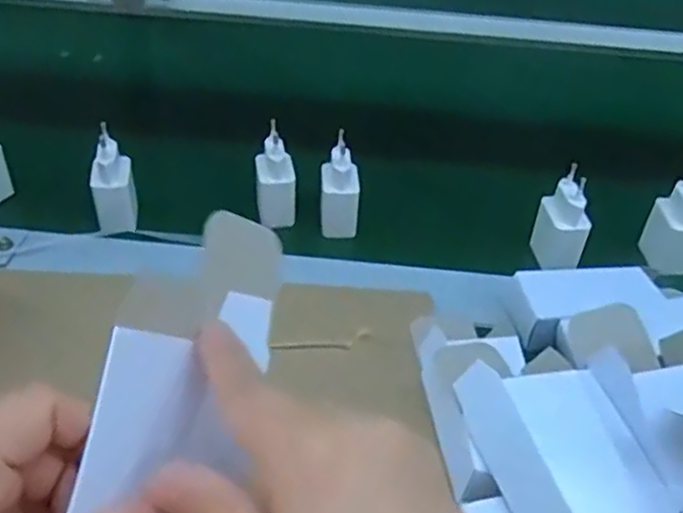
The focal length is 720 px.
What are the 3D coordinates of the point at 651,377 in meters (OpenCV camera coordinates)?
(0.164, 0.064, 0.382)

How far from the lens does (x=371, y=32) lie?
783mm

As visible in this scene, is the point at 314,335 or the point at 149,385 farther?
the point at 314,335

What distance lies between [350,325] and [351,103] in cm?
41.1

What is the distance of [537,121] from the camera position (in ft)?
2.71

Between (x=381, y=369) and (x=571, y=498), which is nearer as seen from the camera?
(x=571, y=498)

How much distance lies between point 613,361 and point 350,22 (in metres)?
0.54

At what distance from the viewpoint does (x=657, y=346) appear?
41.1 centimetres

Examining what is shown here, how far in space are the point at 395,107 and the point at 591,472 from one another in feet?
1.81

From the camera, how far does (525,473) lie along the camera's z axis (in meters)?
0.34

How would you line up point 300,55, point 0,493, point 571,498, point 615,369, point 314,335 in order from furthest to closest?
point 300,55, point 314,335, point 615,369, point 571,498, point 0,493

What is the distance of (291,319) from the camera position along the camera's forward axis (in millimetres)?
446

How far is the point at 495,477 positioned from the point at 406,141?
0.54 m

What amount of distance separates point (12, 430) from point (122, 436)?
0.107ft

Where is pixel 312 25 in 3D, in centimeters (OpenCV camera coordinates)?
(-3.1, -24.8, 78.0)

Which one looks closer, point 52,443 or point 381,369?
point 52,443

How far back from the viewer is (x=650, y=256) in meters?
0.55

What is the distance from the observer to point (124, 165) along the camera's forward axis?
1.774 feet

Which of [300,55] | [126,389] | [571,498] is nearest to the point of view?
[126,389]

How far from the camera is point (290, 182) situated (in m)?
0.55

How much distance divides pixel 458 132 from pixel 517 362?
0.47 m

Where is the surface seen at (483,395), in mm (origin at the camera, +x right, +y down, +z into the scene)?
(73, 72, 374)

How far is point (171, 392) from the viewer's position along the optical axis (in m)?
0.23
